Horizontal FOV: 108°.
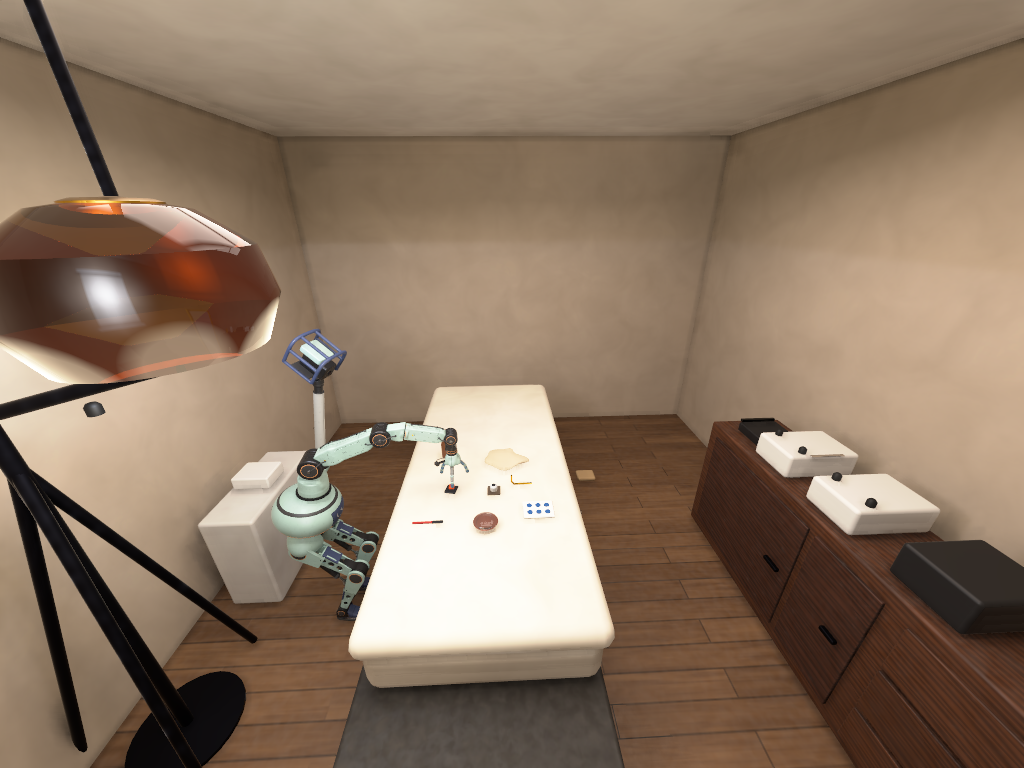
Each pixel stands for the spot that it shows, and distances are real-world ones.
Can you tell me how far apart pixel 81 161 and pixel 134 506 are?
5.241ft

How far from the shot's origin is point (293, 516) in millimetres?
1847

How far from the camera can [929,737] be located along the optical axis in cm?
129.8

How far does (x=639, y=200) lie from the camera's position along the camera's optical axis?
3456 mm

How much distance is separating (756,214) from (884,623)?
9.169 ft

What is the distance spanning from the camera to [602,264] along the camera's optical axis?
367.9 centimetres

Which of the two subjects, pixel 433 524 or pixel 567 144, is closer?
pixel 433 524

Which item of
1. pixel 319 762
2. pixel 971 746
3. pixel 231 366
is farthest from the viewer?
pixel 231 366

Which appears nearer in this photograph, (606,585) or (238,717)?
(238,717)

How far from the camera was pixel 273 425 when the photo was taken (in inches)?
117.85

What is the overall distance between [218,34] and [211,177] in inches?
52.35

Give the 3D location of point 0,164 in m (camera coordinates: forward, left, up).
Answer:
(1.376, 1.883, 0.808)

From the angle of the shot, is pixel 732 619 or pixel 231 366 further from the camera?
pixel 231 366

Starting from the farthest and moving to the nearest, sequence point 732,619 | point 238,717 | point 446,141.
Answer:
point 446,141 → point 732,619 → point 238,717

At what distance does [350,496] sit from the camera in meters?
3.169

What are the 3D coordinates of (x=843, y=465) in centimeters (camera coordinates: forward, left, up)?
(200.0, -177.4, -43.6)

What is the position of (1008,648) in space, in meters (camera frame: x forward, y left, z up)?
(1.231, -1.636, -0.871)

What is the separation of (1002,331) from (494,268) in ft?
10.430

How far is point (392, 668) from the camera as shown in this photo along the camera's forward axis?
1.398 meters

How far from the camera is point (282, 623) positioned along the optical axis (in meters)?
2.185

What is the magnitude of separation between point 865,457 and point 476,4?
2.854 metres

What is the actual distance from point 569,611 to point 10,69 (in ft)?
9.698

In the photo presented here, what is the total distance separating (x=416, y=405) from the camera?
4.232 metres
